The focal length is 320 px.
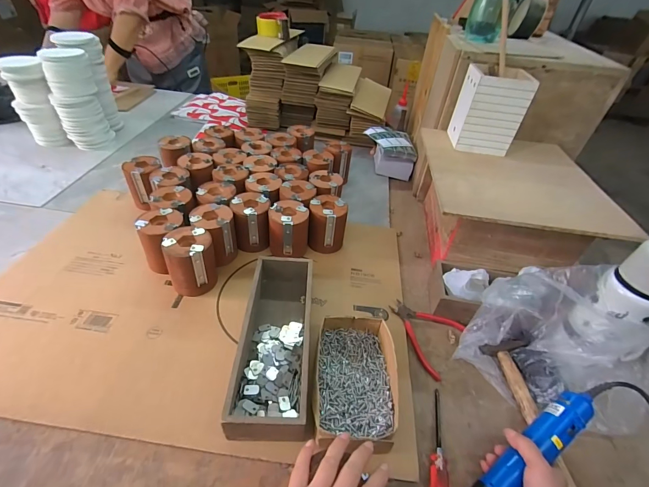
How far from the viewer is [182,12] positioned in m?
1.288

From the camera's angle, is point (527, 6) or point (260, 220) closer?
point (260, 220)

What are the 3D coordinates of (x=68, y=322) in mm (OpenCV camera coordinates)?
(-412, 128, 517)

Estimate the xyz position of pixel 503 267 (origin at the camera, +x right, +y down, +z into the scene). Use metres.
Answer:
(0.342, 0.046, 0.615)

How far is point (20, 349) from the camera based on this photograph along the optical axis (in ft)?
1.561

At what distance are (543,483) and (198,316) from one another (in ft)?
1.692

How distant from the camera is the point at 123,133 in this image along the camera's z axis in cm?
100.6

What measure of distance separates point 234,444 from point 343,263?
0.377 meters

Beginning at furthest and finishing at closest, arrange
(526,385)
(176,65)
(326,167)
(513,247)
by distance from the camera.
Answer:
(176,65) > (326,167) > (513,247) > (526,385)

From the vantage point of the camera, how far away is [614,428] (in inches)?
17.14

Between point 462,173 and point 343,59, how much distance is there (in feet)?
6.955

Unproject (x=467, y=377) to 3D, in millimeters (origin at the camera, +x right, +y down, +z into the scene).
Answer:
(228, 215, 515)

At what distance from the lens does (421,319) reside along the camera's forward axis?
1.944 feet

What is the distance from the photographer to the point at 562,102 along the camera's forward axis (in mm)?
702

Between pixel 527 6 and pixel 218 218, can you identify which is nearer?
pixel 218 218

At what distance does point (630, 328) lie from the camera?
16.74 inches

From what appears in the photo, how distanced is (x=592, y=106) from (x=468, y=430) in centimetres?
70.7

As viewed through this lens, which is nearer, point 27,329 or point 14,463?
point 14,463

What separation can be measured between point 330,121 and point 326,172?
0.367 meters

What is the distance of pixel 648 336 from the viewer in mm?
425

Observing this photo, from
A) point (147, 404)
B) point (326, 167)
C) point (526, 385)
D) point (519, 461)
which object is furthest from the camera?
point (326, 167)

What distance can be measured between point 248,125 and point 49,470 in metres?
0.991

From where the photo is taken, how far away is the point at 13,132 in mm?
960
